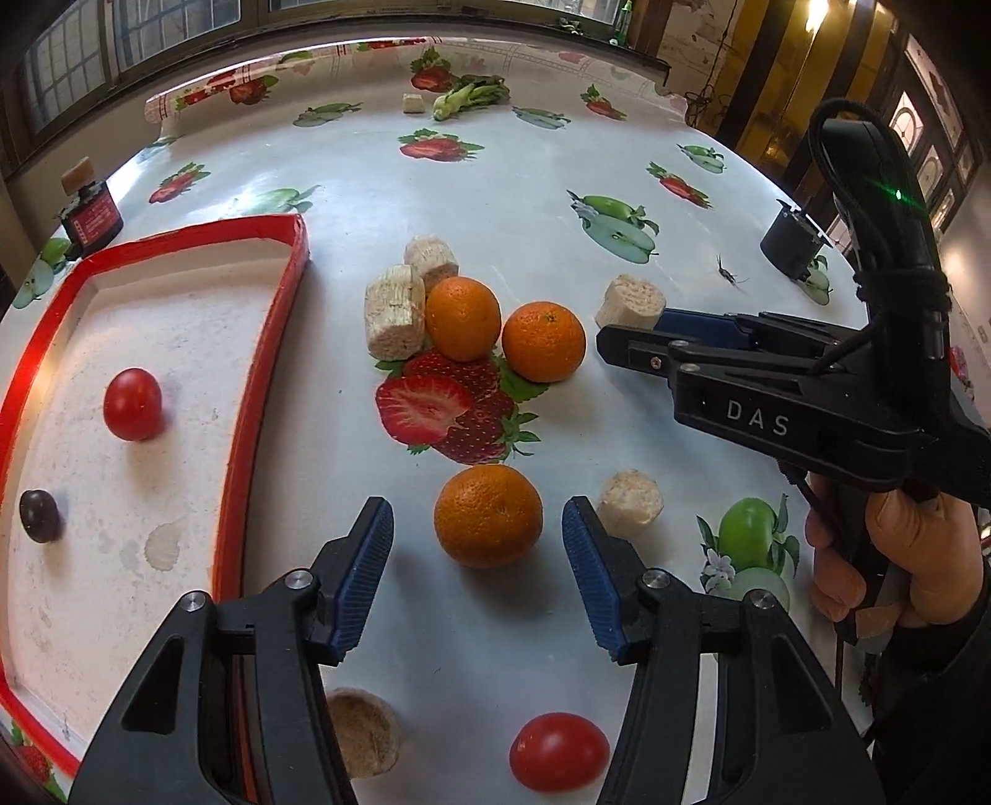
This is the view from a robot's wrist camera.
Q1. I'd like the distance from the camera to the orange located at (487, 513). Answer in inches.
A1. ~4.3 inches

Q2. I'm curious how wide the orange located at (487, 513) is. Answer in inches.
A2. ~1.3 inches

